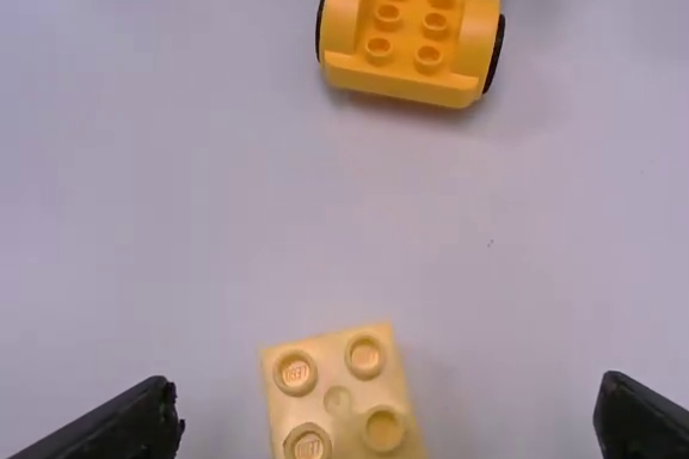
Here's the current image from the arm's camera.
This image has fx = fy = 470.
Aligning the fingers with the loose pale-yellow four-stud plastic block @ 346,429, as seen in the wrist camera, takes a vertical move of 1 centimeter down.
The photo places the loose pale-yellow four-stud plastic block @ 346,429 at a depth of 10 centimeters.
